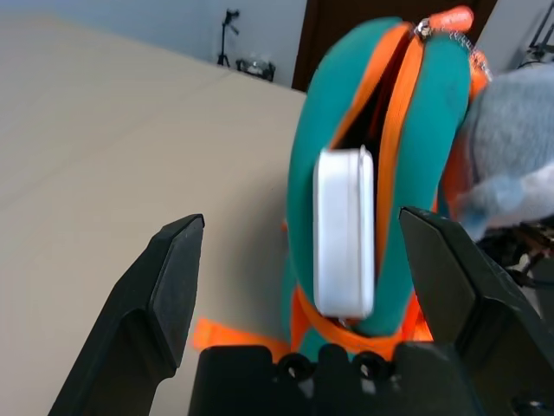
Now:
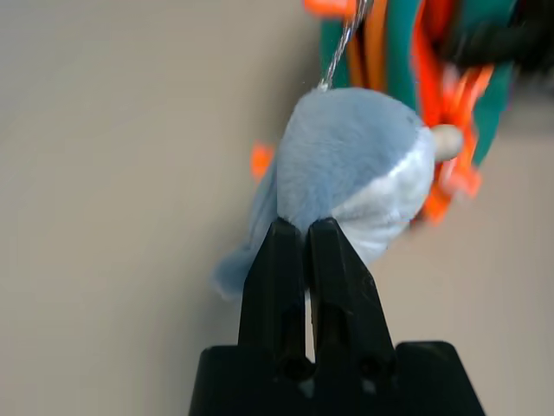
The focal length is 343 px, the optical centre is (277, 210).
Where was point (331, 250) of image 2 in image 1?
on the gripper
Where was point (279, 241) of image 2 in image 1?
on the gripper
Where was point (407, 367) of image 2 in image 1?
on the gripper
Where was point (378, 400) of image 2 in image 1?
on the gripper
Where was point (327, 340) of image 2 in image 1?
on the gripper
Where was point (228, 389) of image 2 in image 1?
on the gripper
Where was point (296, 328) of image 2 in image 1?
on the gripper
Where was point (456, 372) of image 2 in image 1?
on the gripper
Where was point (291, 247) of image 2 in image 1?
on the gripper
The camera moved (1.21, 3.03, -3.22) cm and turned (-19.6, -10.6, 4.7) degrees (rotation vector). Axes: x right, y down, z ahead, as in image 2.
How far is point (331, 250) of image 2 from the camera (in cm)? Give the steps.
Same point in image 1: it moves with the camera, so can't triangulate
Depth ≈ 10.3 cm
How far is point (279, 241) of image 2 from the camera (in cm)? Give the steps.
Same point in image 1: it moves with the camera, so can't triangulate
Depth ≈ 10.9 cm
